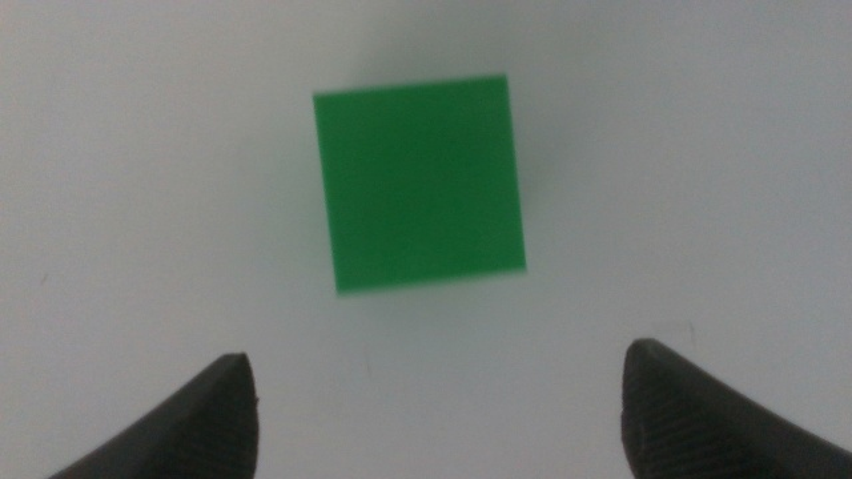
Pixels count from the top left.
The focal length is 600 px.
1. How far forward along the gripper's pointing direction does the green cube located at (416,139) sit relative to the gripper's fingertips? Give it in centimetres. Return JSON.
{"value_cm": 4.8}
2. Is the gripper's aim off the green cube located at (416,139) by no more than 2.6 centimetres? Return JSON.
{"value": false}
